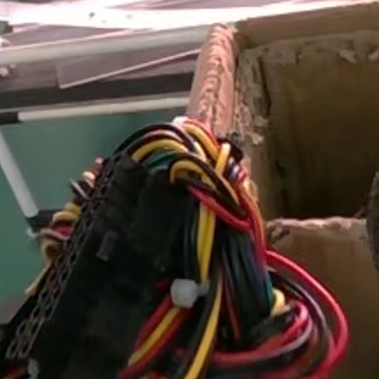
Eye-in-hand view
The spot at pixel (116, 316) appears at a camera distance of 15.5 cm.
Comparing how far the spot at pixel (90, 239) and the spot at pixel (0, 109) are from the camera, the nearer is the spot at pixel (90, 239).
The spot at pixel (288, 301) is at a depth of 17.3 cm.
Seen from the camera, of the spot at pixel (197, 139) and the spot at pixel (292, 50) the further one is the spot at pixel (292, 50).
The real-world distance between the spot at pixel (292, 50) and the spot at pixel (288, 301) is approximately 12.0 cm.
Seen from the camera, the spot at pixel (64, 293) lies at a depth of 15.4 cm.
